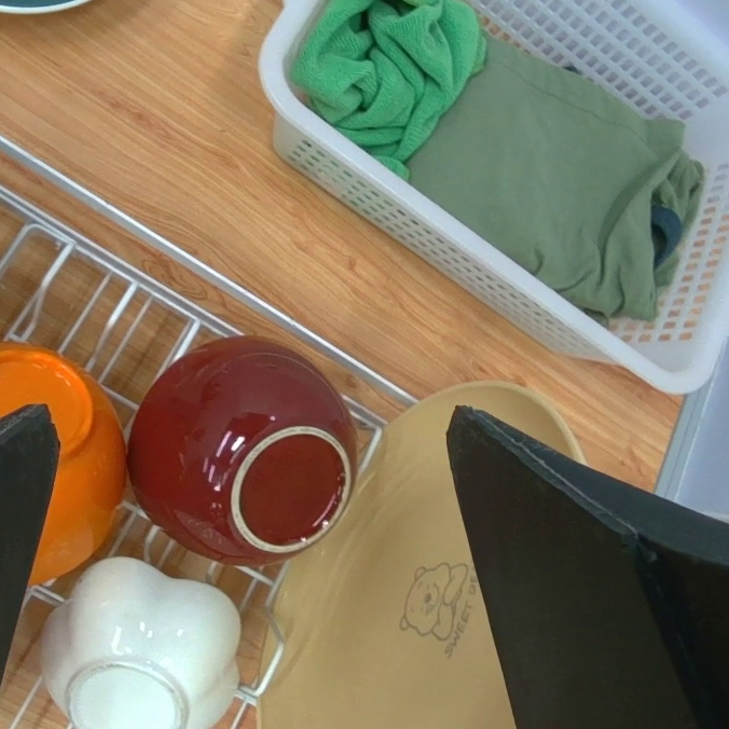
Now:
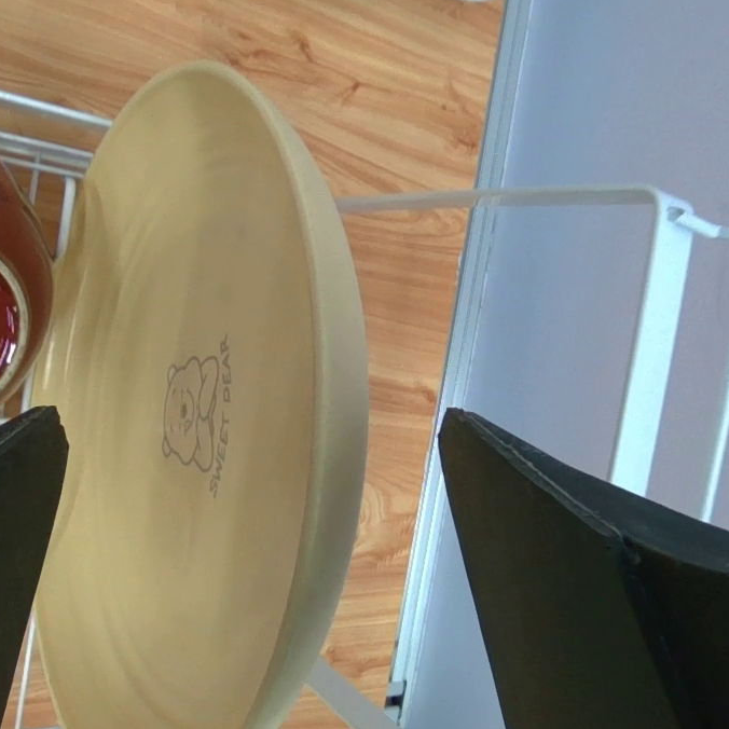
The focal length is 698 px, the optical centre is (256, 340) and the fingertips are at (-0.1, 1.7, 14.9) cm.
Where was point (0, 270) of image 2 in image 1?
[344, 460]
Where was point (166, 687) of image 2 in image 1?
out of view
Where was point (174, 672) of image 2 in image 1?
out of view
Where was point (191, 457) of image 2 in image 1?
[429, 630]
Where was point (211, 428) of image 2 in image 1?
[454, 611]
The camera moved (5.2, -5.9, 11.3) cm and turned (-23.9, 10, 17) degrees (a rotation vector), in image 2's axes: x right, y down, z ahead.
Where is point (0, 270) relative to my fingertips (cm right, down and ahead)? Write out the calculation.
In image 1: (344, 460)
Lens distortion: small
Without the rotation = (344, 460) rotated by (23.9, -10, -17) degrees = (210, 155)
Parallax in x = 210 - 0 = 210 px
Pixels from centre = 210 - 256 = -46 px
Depth = (focal length * move right - pixels from centre * move ahead) / parallax = (698 * 5.2 - (-46) * 11.3) / 210 = (3629.6 - (-519.8)) / 210 = 4149.4 / 210 = 19.8 cm
Right of the camera = (x - centre x) * depth / focal length = (0 - 256) * 19.8 / 698 = -7.3 cm
Down from the camera = (y - centre y) * depth / focal length = (270 - 340) * 19.8 / 698 = -2.0 cm
From the fingertips = (right, down, depth) - fingertips = (-7.3, -2.0, 19.8) - (-0.1, 1.7, 14.9) = (-7.2, -3.7, 4.9) cm
Between the fingers? no
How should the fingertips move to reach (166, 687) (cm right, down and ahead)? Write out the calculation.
In image 1: out of view, so can't triangulate
Estimated depth ≈ 19.4 cm
Right of the camera = (x - centre x) * depth / focal length = (166 - 256) * 19.4 / 698 = -2.5 cm
Down from the camera = (y - centre y) * depth / focal length = (687 - 340) * 19.4 / 698 = 9.6 cm
From the fingertips = (right, down, depth) - fingertips = (-2.5, 9.6, 19.4) - (-0.1, 1.7, 14.9) = (-2.4, 7.9, 4.5) cm
Between the fingers? no
